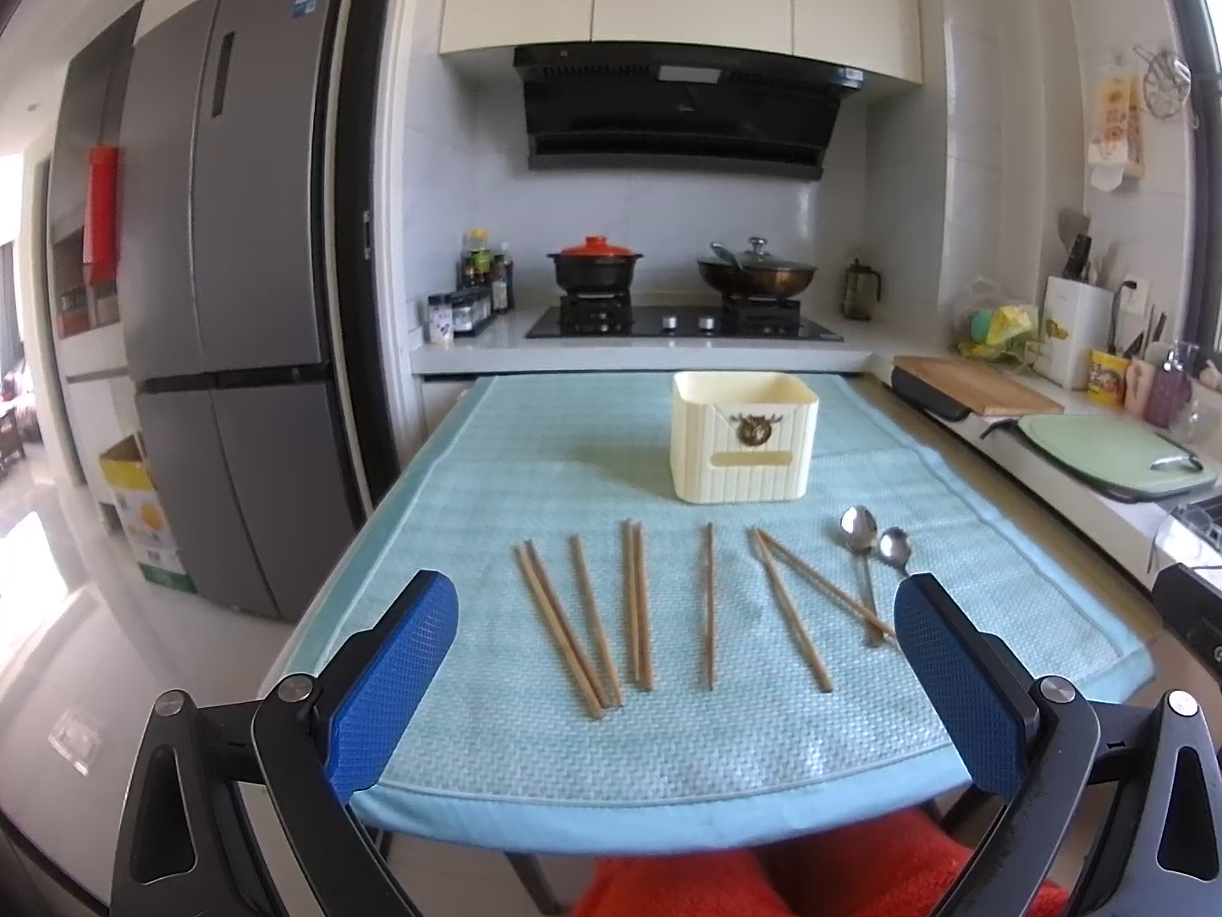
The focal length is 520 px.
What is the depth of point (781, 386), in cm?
68.2
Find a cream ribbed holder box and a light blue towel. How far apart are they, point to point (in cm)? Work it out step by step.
Cream ribbed holder box: pixel (740, 427), depth ≈ 57.4 cm
Light blue towel: pixel (500, 759), depth ≈ 27.8 cm
Offset across the image ≈ 28.6 cm
Depth offset = 57.4 - 27.8 = 29.6 cm
Straight-line distance = sqrt(offset across the image^2 + depth offset^2) = sqrt(28.6^2 + 29.6^2) = 41.2 cm
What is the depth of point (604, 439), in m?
0.780
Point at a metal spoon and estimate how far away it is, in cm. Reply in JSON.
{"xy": [857, 522], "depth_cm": 53.7}
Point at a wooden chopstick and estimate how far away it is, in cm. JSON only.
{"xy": [778, 587], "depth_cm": 46.1}
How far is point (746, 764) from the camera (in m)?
0.288
